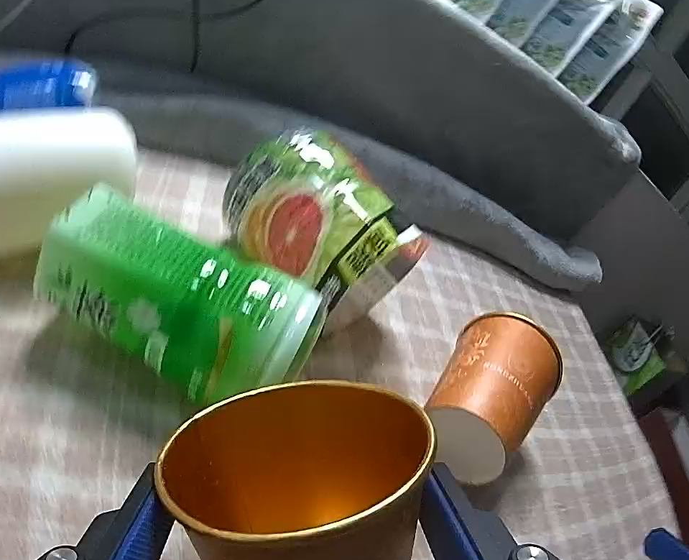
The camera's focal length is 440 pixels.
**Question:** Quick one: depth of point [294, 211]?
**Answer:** Roughly 222 millimeters.

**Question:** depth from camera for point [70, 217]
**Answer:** Roughly 154 millimeters.

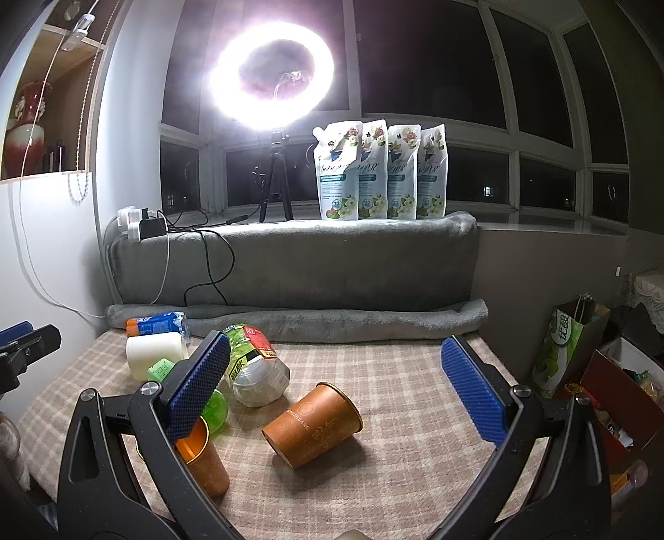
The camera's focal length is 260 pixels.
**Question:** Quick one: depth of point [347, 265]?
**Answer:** Roughly 447 millimeters.

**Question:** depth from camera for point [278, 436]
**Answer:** Roughly 188 millimeters.

